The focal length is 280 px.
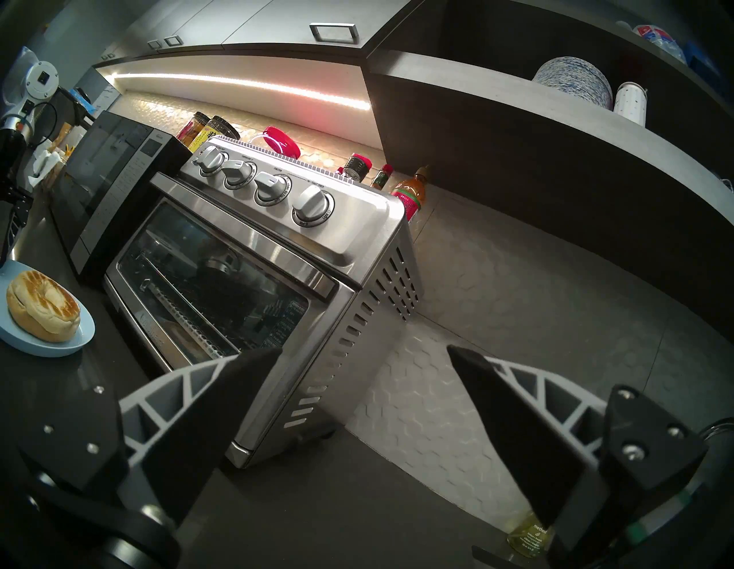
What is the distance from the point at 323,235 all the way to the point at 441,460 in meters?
0.52

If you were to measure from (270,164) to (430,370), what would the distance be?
0.50 m

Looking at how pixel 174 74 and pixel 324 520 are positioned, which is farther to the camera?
pixel 174 74

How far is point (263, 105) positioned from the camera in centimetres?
91.8

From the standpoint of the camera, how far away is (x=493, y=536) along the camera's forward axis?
41.7 cm

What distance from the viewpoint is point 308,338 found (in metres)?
0.27

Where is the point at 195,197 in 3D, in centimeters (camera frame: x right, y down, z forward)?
(-20.6, -9.9, 32.3)

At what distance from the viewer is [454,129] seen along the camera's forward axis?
508 mm

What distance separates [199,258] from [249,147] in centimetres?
17.5

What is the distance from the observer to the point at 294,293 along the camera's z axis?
0.28 m

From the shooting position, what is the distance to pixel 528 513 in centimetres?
45.1

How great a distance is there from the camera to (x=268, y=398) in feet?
0.85

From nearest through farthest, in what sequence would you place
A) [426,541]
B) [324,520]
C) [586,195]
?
[324,520], [426,541], [586,195]

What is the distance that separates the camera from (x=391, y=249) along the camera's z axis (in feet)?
1.00

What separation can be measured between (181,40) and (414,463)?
137.7 centimetres

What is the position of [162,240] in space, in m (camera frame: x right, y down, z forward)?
(-0.290, -0.055, 0.375)

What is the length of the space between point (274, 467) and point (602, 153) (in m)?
0.64

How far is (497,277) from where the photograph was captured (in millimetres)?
610

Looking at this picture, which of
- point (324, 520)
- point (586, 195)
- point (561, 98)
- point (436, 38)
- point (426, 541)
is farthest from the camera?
point (436, 38)

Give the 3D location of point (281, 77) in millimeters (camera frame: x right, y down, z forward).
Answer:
(-218, -533, 682)

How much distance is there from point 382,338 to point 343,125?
2.092ft

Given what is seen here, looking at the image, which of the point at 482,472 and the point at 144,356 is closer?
the point at 144,356

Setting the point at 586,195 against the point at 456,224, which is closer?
the point at 586,195
